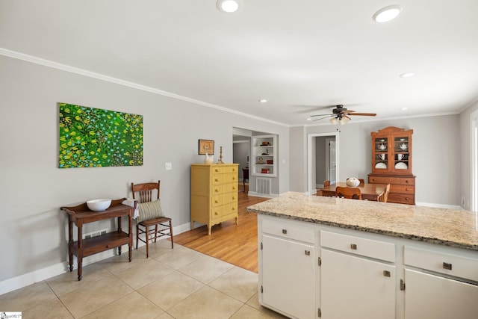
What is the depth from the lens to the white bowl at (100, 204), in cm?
259.8
